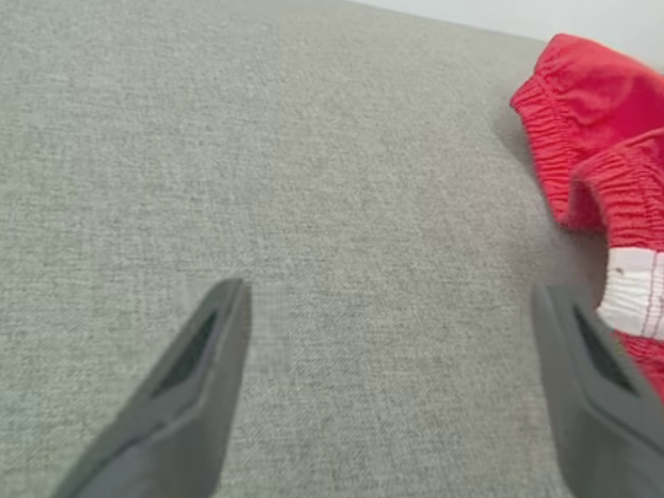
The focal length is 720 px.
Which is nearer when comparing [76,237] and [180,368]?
[180,368]

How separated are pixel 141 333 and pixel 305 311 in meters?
0.044

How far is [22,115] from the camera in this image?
225mm

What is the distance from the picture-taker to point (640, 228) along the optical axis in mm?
201

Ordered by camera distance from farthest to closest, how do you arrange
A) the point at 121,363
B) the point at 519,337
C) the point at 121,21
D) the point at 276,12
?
the point at 276,12
the point at 121,21
the point at 519,337
the point at 121,363

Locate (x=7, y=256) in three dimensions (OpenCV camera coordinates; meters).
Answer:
(-0.081, 0.002, 0.183)

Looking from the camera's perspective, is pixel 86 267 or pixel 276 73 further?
pixel 276 73

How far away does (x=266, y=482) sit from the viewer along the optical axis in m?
0.160

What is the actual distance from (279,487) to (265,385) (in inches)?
1.03

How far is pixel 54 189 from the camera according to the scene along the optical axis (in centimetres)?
20.4

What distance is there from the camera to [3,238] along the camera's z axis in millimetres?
186

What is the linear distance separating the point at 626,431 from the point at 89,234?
6.13 inches

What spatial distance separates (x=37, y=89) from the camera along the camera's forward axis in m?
0.238

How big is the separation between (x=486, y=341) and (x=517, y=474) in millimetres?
41

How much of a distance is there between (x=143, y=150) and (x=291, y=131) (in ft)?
0.183

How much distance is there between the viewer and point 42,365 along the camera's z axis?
164 millimetres

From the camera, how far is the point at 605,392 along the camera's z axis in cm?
8.0

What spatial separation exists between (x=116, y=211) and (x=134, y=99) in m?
0.061

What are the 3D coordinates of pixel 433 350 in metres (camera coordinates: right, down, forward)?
(0.028, 0.029, 0.200)

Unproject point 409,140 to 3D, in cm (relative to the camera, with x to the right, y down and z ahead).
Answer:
(3.0, -4.3, 28.0)

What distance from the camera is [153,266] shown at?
0.634ft

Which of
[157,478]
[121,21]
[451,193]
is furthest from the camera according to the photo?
[121,21]
